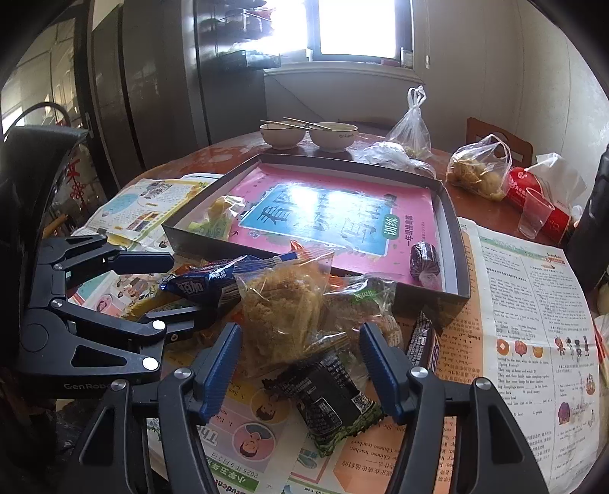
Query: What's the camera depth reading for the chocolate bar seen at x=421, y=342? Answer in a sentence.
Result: From where the picture was taken, the chocolate bar seen at x=421, y=342 is about 13.4 cm away.
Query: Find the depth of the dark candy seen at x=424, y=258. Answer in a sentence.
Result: The camera sees the dark candy seen at x=424, y=258 at a depth of 17.7 cm.
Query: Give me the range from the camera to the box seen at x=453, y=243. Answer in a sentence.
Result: The camera sees the box seen at x=453, y=243 at a depth of 20.5 cm.
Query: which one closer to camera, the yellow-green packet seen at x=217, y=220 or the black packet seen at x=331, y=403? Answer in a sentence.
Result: For the yellow-green packet seen at x=217, y=220 versus the black packet seen at x=331, y=403, closer to the camera is the black packet.
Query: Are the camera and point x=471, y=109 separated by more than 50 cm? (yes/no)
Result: yes
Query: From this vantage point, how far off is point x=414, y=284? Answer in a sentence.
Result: In this image, the depth of point x=414, y=284 is roughly 18.8 cm.
